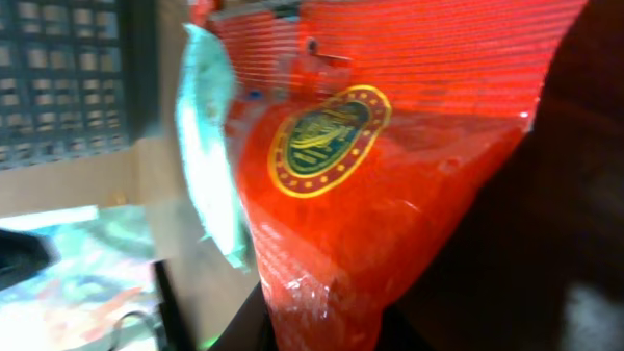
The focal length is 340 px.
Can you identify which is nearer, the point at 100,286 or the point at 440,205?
the point at 440,205

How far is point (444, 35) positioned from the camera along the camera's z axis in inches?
2.98

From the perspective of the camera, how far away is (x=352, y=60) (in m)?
0.099

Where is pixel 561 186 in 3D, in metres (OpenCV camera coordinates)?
(0.046, 0.002, 0.063)

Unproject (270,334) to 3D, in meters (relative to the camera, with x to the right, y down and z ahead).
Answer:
(-0.009, 0.034, 0.072)

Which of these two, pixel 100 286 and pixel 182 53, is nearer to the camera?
pixel 182 53

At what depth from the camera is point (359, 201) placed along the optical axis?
73 mm

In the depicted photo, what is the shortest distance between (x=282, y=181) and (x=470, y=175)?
0.043 meters

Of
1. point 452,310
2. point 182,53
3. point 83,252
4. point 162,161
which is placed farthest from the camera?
point 83,252

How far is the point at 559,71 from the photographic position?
2.38 inches

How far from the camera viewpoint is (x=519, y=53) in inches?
2.55

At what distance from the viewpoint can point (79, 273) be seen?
91.1 cm

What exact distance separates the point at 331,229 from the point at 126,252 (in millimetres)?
1048

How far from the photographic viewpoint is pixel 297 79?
0.387ft

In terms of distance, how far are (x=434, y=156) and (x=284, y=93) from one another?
0.068 m

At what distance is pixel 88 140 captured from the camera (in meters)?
0.393

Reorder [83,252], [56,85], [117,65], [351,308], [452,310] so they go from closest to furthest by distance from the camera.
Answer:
1. [351,308]
2. [452,310]
3. [56,85]
4. [117,65]
5. [83,252]

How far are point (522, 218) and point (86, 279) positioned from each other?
111.6 cm

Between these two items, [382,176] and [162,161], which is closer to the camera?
[382,176]

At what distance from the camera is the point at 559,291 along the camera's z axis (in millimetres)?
65

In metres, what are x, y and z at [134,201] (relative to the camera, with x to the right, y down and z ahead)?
(-0.485, 0.071, 0.915)

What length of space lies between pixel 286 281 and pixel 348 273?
0.014m

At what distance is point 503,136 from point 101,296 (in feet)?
3.708
